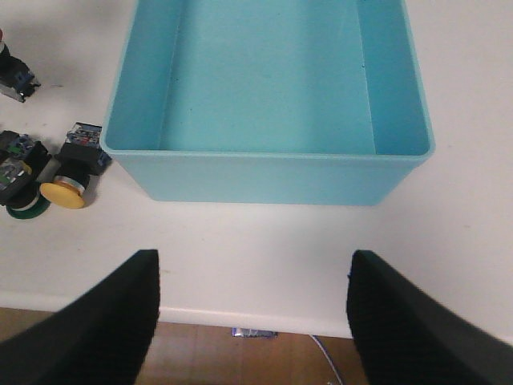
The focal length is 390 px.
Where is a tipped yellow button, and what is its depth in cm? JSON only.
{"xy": [64, 194], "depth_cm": 34.3}
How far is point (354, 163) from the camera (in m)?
0.279
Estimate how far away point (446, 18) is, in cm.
47.2
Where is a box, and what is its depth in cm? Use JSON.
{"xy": [268, 172], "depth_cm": 30.0}
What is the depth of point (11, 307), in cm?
33.2
